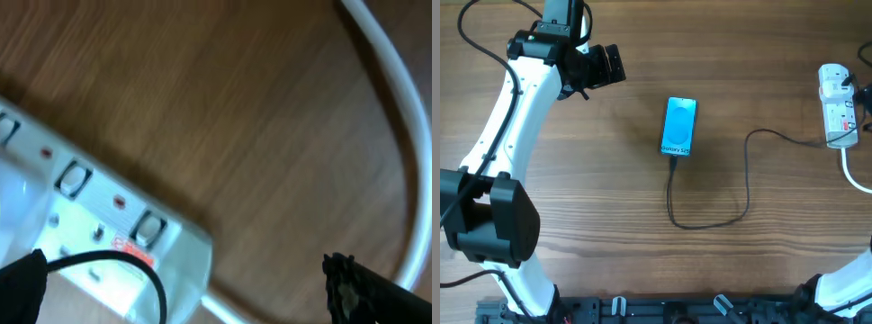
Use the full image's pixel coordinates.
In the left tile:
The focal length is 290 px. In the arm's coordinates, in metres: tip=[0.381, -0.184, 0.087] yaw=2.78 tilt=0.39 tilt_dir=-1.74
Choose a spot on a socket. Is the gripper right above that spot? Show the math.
Socket: pixel (73, 194)
Spot straight below the gripper: (199, 207)
Gap right in the picture ≈ -0.074 m
Gap up in the picture ≈ 0.010 m
Picture right, in the arm's axes = (cos(yaw), sin(yaw)) = (cos(2.78), sin(2.78)) = (-0.935, 0.354)
Picture up, in the arm's axes = (-sin(yaw), cos(yaw)) = (-0.354, -0.935)
Move = gap right · picture right + gap up · picture up = -0.074 · (-0.935, 0.354) + 0.010 · (-0.354, -0.935) = (0.066, -0.036) m
Target = tip + move = (0.381, -0.184) + (0.066, -0.036) = (0.447, -0.220) m
Distance to move = √(0.066² + (-0.036)²) = 0.075 m
Lined up (within 0.02 m)? 0.075 ≥ 0.02, so no
